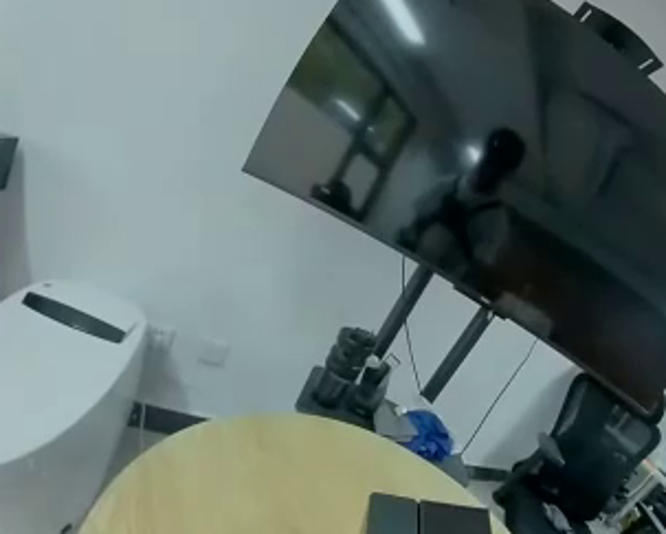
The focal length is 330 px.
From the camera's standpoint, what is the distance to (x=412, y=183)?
0.662 metres

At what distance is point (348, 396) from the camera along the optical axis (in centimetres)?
67.4

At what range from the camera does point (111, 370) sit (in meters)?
0.629

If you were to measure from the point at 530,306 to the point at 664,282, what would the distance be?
35.3cm

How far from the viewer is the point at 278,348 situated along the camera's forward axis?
1.077 m

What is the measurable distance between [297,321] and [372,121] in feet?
2.106

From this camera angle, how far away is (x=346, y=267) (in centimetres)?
105.2

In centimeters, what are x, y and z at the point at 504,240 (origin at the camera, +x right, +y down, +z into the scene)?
(34.2, -6.8, 63.5)

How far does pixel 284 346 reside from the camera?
1082 mm

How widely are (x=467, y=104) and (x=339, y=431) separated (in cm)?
64.9

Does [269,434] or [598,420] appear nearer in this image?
[269,434]

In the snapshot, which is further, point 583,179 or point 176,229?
point 176,229

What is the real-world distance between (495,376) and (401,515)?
4.669ft

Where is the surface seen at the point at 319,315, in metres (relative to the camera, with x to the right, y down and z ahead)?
(-0.044, 0.154, 1.077)

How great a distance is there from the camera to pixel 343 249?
103.8 centimetres

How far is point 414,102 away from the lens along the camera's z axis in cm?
64.7

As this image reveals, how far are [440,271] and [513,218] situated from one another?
0.601ft

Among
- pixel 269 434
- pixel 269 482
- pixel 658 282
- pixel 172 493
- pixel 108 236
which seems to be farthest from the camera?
pixel 108 236

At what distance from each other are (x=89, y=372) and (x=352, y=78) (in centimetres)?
78.5

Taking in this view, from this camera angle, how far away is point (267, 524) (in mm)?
242

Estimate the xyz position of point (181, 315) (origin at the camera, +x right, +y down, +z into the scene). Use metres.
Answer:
(-0.462, 0.128, 0.978)

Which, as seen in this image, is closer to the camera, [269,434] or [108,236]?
[269,434]

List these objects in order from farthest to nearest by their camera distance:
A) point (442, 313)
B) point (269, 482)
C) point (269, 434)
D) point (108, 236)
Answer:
point (442, 313) > point (108, 236) > point (269, 434) > point (269, 482)
